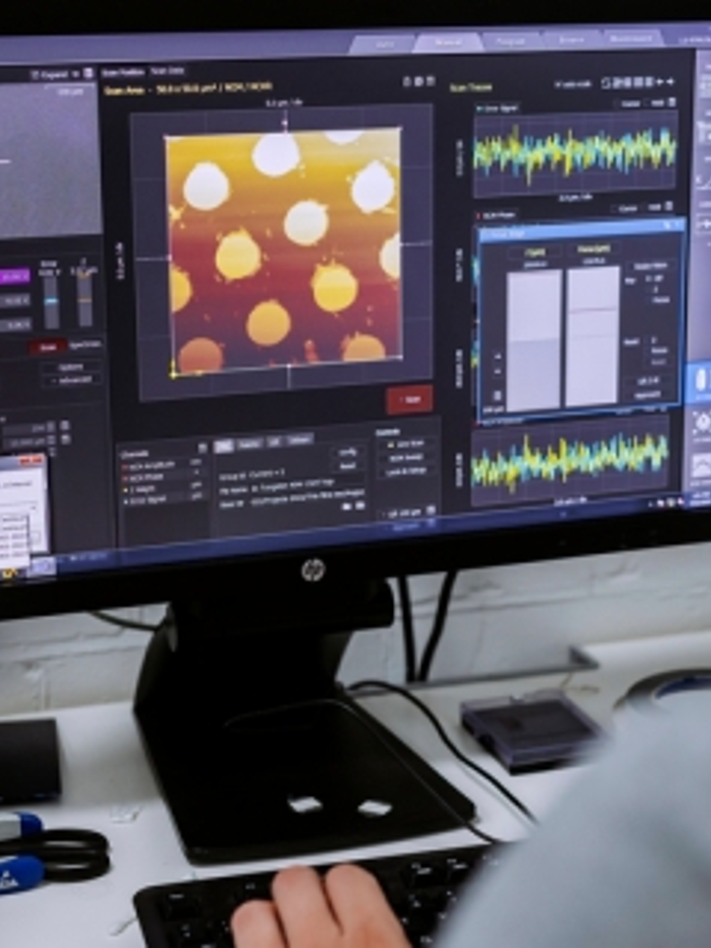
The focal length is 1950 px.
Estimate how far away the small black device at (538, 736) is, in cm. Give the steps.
Edges: (474, 738), (596, 723)
Physical size ≈ 8.6 cm
Size in the image = √((596 - 474)² + (738 - 723)²) = 123 px
Depth = focal length · physical size / size in the image = 1950 · 8.6 / 123 = 136.3 cm
